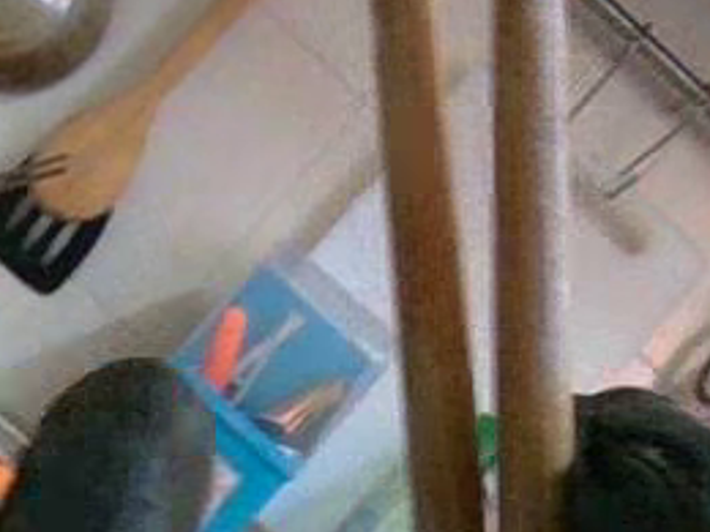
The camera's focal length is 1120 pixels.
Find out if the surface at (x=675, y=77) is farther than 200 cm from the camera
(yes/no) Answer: No.
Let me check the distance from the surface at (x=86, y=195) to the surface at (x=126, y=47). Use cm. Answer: 12.0
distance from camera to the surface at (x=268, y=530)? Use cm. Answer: 74.4
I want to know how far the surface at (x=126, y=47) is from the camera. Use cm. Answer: 77.6
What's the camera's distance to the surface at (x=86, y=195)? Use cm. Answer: 72.2
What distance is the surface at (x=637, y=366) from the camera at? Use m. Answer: 0.810
